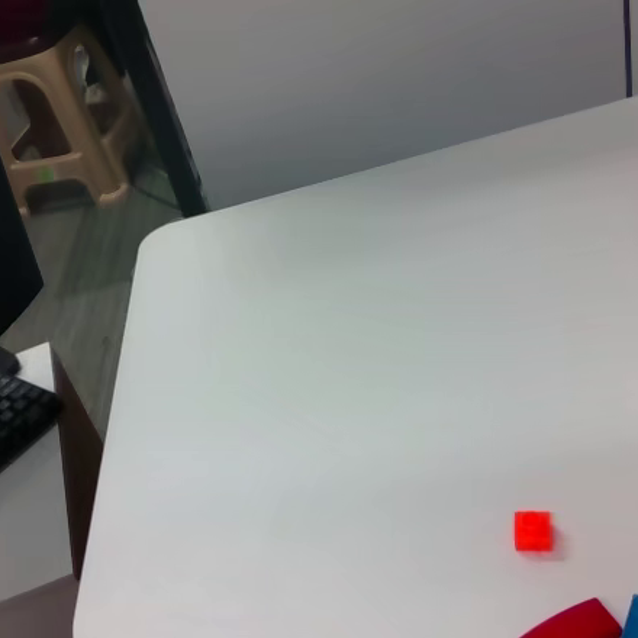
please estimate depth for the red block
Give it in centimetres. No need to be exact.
39 centimeters

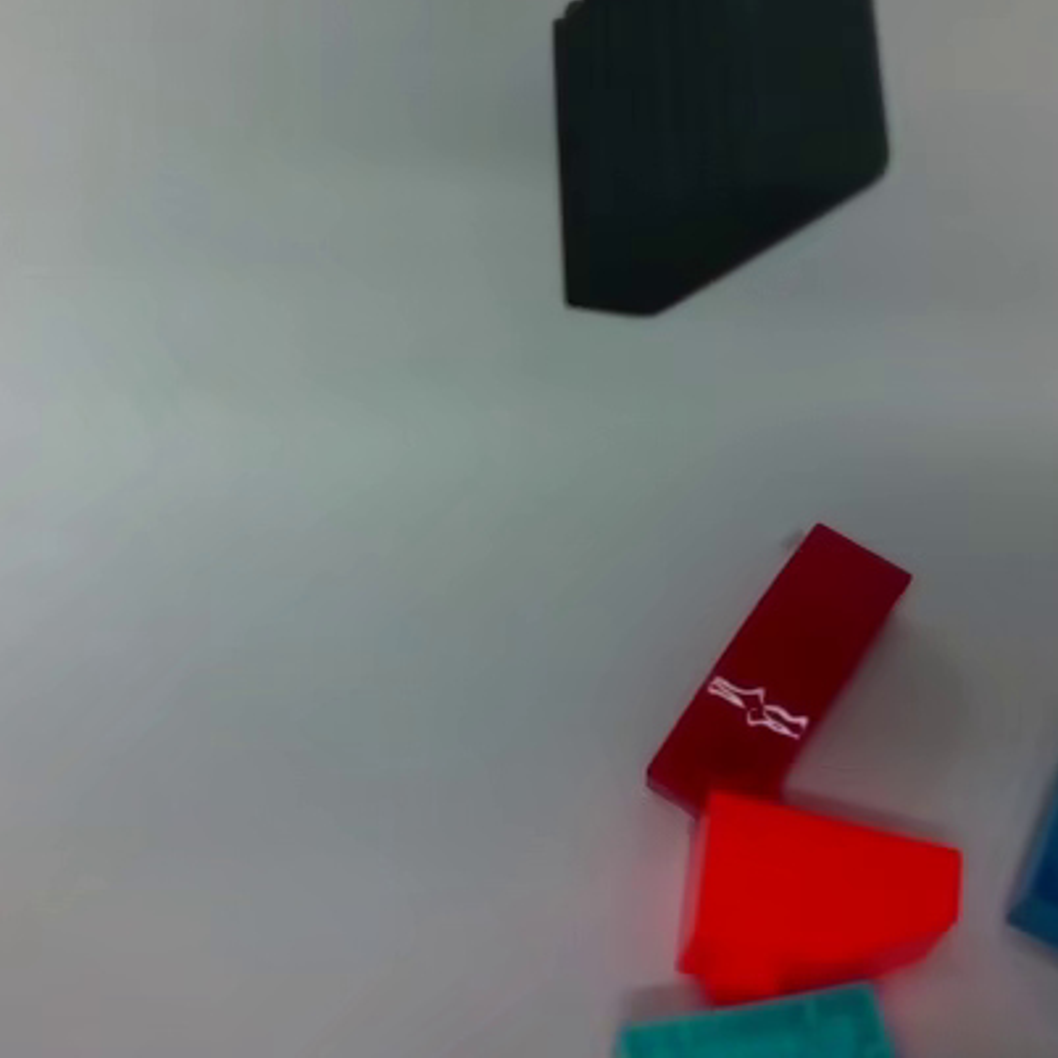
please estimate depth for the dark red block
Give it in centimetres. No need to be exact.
22 centimeters

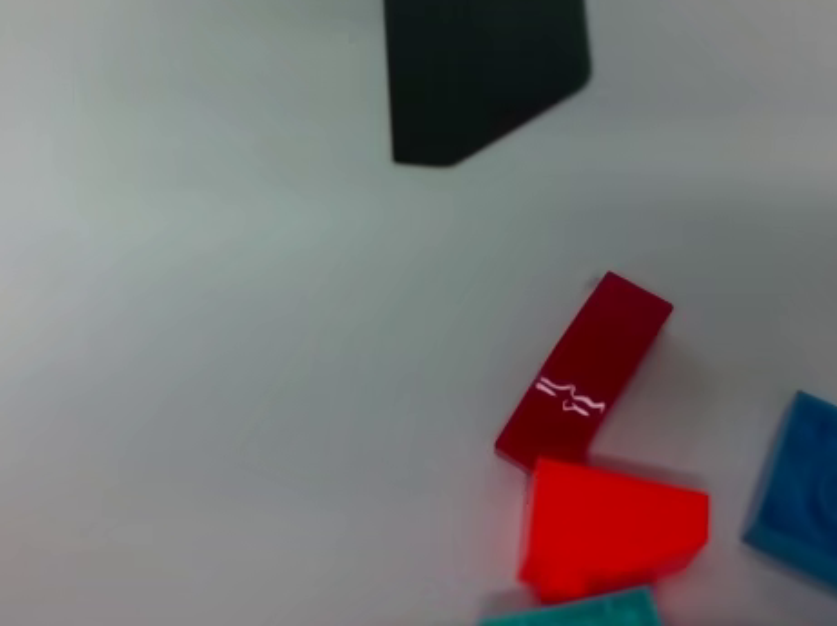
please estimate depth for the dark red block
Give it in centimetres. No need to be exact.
22 centimeters

